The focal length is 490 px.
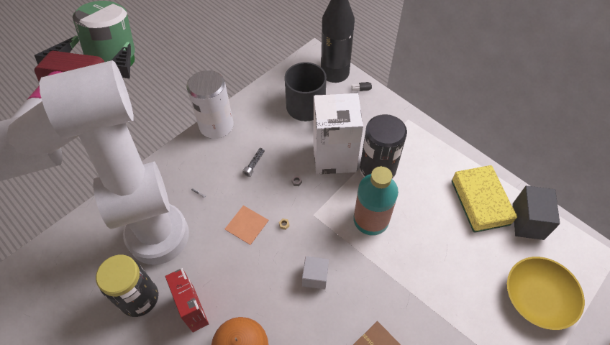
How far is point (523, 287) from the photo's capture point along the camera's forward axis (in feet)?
2.501

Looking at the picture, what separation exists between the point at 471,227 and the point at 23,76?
1.826 m

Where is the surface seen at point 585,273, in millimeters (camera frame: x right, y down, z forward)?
(446, 161, 778)

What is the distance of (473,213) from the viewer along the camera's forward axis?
0.803 m

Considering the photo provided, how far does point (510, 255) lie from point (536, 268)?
43 mm

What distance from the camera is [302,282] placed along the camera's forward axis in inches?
29.75

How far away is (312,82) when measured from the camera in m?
0.956

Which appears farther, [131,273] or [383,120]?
[383,120]

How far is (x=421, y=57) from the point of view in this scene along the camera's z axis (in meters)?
1.382

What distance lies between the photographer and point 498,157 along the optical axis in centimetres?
140.3

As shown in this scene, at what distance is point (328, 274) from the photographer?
2.563 ft

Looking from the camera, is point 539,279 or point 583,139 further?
point 583,139

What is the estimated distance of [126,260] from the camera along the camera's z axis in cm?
67.8

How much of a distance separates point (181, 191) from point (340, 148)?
29.2 centimetres

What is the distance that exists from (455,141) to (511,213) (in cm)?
18.0

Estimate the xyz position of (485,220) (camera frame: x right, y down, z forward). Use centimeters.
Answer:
(29.5, 7.8, 79.5)
